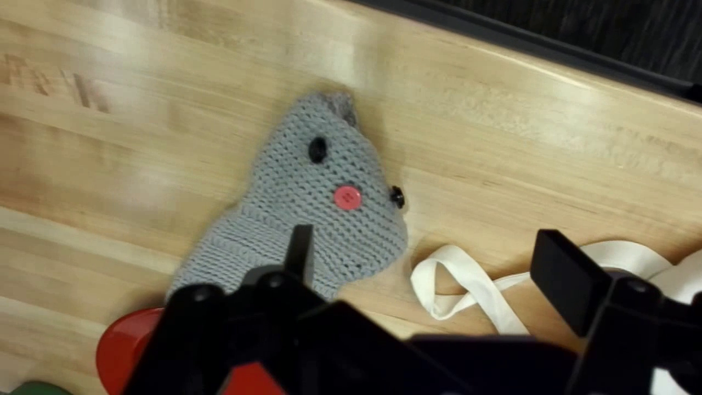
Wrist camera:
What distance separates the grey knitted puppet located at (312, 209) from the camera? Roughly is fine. Maybe 0.29 m.
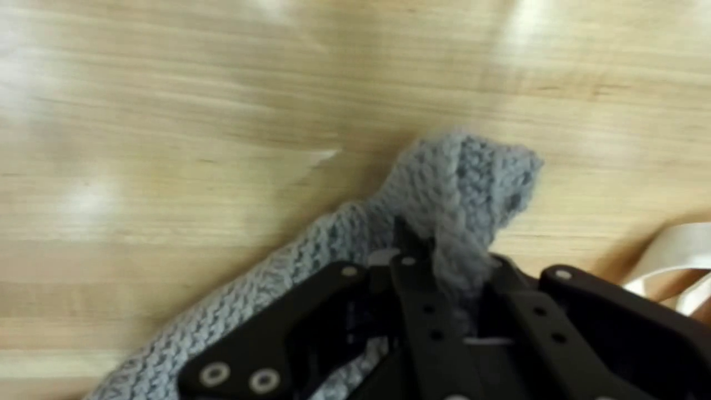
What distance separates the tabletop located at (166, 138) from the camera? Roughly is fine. Maybe 0.16 m.
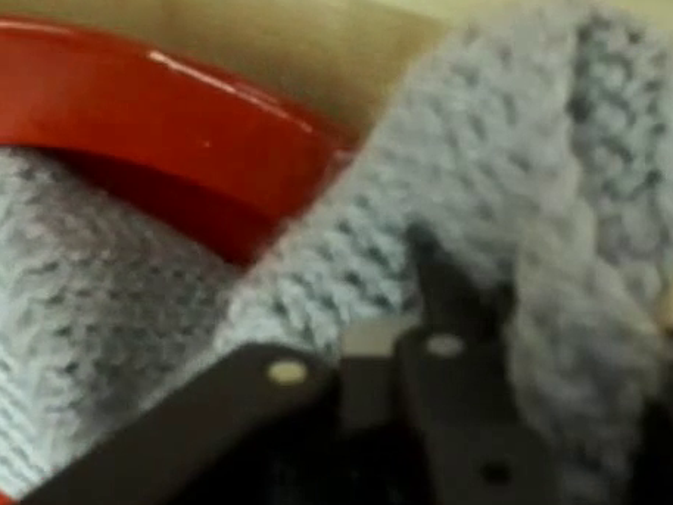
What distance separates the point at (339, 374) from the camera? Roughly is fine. Maybe 0.12 m.
